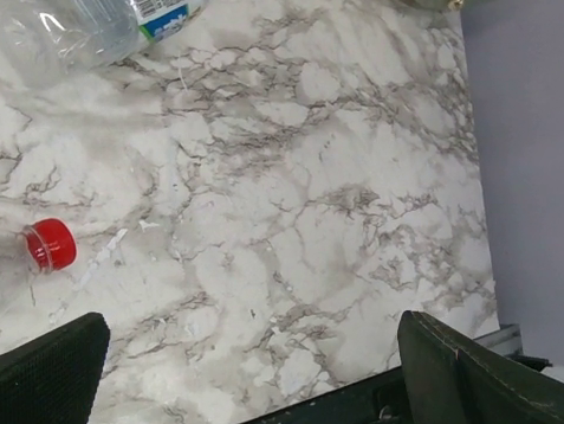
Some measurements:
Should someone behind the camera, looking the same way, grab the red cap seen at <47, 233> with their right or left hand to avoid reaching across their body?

left

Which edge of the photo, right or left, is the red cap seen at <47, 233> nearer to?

left

